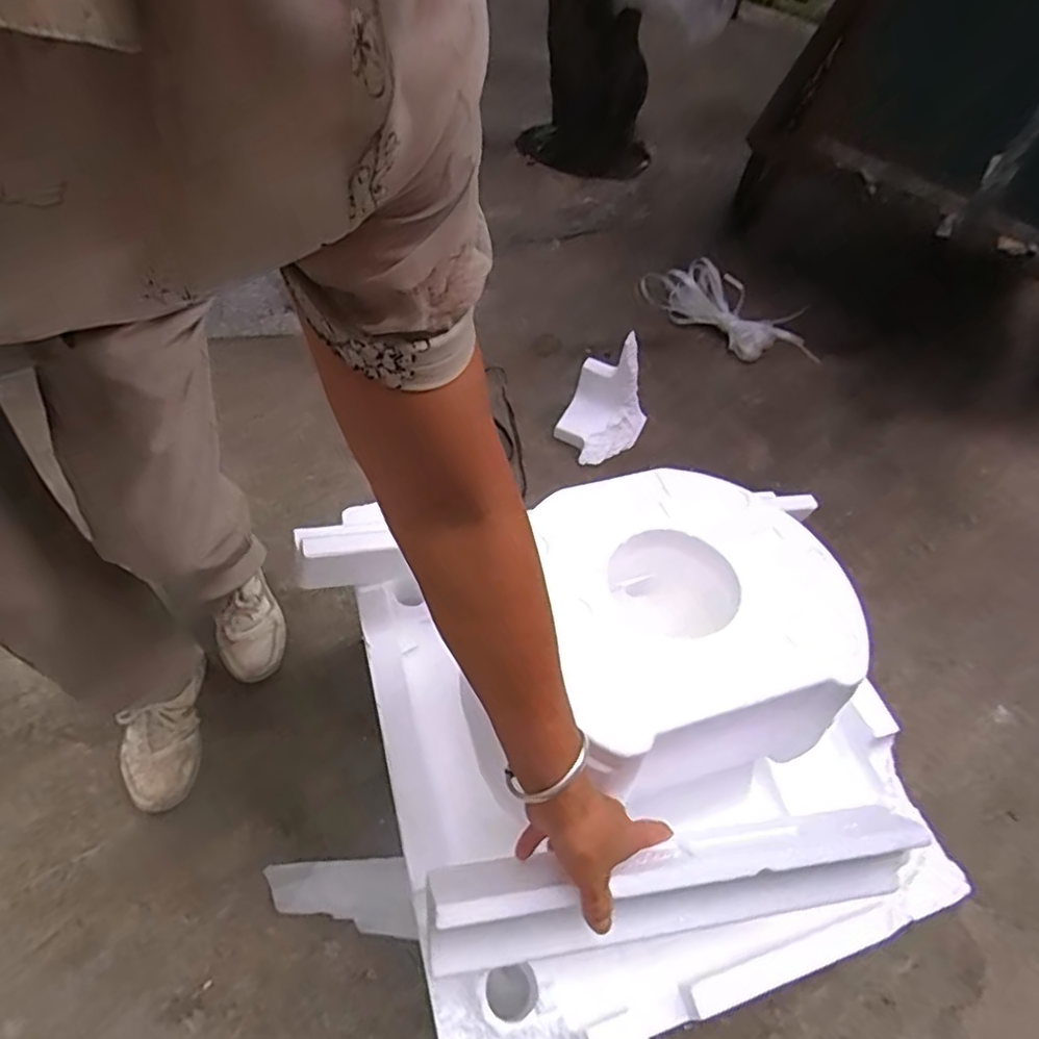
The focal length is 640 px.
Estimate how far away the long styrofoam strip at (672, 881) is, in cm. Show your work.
Edges: (427, 923), (929, 839)
Physical span ≈ 39.6 cm
Span in the image = sqrt((929 - 427)^2 + (923 - 839)^2) = 509 px
Distance from the camera = focal length * physical span / span in the image = 640 * 39.6 / 509 = 49.8 cm
